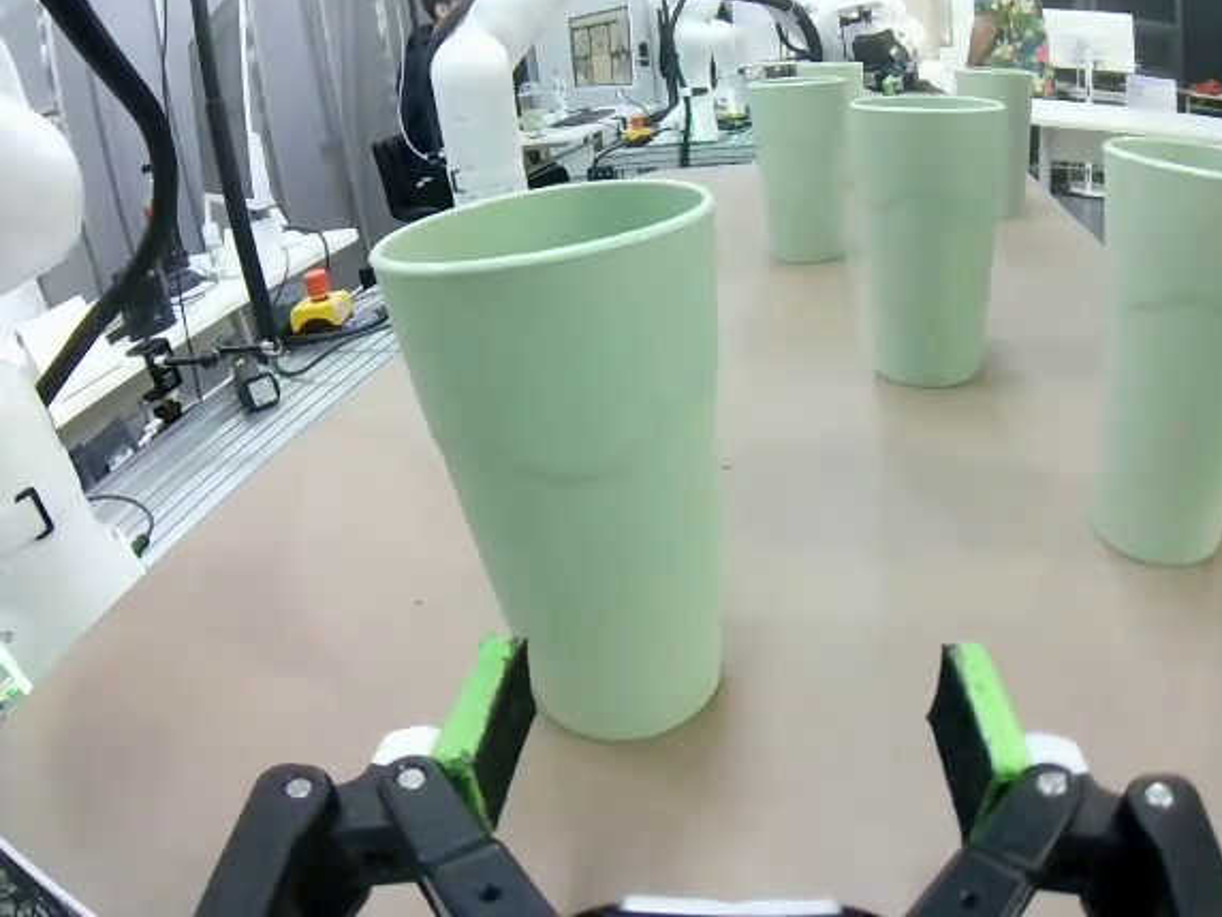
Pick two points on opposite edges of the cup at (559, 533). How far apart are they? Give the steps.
True size ≈ 17.5 cm
Edges: (540, 190), (571, 730)
Apparent size = √((571 - 540)² + (730 - 190)²) = 541 px
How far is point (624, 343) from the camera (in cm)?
16.8
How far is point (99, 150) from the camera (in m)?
2.577
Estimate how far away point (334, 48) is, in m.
3.759
